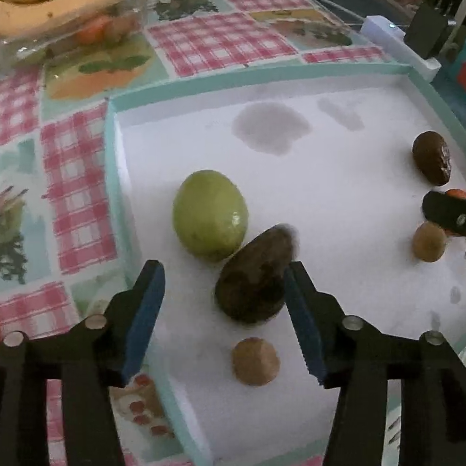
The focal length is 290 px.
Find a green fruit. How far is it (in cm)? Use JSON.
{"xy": [209, 207], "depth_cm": 14.0}
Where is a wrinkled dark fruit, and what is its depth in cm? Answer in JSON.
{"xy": [251, 281], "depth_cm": 12.6}
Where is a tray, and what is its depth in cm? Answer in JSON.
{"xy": [347, 183], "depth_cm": 19.5}
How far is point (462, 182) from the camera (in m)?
0.206
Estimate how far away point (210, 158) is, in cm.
19.7
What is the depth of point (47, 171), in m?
0.188
